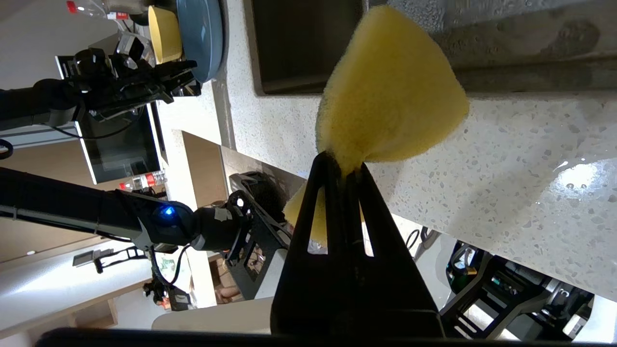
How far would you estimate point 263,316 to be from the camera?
1.174ft

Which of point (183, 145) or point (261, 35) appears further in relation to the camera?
point (183, 145)

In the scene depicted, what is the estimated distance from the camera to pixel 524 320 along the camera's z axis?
0.865m

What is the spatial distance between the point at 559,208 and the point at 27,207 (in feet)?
1.931

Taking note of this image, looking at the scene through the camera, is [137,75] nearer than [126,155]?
Yes

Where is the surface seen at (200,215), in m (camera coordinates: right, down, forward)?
(-0.211, 0.082, 0.595)

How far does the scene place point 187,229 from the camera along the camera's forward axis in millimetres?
561

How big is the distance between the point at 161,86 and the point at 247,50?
0.775 feet

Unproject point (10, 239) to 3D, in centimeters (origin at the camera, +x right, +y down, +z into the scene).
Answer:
(-301.5, 67.9, 308.5)

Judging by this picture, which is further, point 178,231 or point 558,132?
point 178,231

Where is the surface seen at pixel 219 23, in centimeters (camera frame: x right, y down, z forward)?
(-14.5, -23.8, 49.5)

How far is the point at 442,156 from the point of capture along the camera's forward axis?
21.7 cm

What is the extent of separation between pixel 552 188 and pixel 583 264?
43 mm

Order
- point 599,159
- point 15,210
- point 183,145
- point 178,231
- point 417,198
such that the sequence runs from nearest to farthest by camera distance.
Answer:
point 599,159, point 417,198, point 15,210, point 178,231, point 183,145

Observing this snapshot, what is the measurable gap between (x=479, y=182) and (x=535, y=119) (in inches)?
1.97

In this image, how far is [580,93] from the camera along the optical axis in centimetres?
15.0

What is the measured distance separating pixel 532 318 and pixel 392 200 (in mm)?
921

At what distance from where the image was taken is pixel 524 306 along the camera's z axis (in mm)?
787

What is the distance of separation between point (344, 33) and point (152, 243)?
48.3 cm

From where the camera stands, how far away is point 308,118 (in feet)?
1.151

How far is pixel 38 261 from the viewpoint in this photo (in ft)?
10.610

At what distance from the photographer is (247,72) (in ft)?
1.528

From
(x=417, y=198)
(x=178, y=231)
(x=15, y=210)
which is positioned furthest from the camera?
(x=178, y=231)
